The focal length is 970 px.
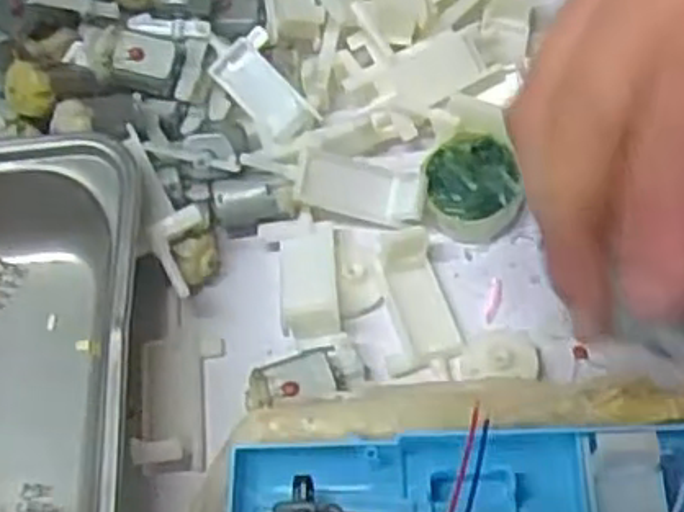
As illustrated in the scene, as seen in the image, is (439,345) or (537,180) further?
(439,345)

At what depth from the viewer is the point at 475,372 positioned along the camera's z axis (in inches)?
11.82

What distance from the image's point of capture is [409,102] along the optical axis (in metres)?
0.326

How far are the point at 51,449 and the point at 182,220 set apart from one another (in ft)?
0.258

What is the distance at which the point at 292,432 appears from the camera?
0.858 ft

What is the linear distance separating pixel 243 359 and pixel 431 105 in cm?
10.5

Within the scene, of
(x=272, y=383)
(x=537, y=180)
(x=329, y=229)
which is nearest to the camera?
(x=537, y=180)

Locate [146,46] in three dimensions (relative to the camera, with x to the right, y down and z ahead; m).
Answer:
(-0.066, -0.071, 0.325)

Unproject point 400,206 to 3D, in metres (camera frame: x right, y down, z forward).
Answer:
(0.019, -0.016, 0.315)

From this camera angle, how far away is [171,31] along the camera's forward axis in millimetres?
340

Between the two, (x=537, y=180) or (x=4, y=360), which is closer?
(x=537, y=180)

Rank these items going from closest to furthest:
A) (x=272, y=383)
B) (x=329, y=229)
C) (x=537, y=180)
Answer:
(x=537, y=180) → (x=272, y=383) → (x=329, y=229)

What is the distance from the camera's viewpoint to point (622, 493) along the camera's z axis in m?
0.242

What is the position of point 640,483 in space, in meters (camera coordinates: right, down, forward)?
(0.073, 0.056, 0.241)

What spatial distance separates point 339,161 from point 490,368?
0.082 metres

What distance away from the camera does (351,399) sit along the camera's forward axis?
0.272 metres

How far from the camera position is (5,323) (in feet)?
1.046

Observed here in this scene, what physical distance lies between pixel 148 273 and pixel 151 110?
61 millimetres

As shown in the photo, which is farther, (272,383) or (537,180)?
(272,383)

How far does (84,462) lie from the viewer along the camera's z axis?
292mm

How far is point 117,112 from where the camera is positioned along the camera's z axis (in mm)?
318

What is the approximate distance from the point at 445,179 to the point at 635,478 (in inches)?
4.46

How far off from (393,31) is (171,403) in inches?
5.70
